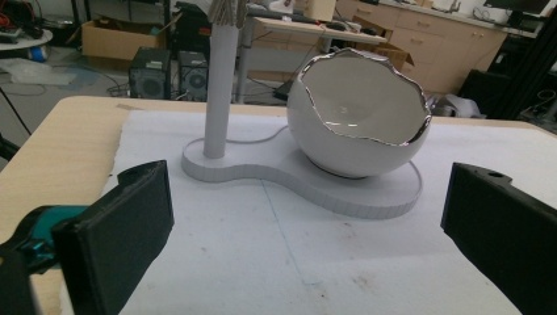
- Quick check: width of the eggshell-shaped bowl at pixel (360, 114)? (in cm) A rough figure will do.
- My estimate is 13 centimeters.
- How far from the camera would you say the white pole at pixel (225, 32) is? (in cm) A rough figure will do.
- 22 centimeters.
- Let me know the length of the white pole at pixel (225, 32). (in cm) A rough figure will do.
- around 12 centimeters
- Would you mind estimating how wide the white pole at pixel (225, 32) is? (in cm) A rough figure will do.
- 2 centimeters or so.
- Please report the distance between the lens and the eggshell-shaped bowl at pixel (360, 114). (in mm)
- 326 millimeters or so.
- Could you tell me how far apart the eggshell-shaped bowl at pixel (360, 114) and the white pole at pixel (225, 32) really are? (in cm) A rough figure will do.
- Roughly 18 centimeters in a straight line.
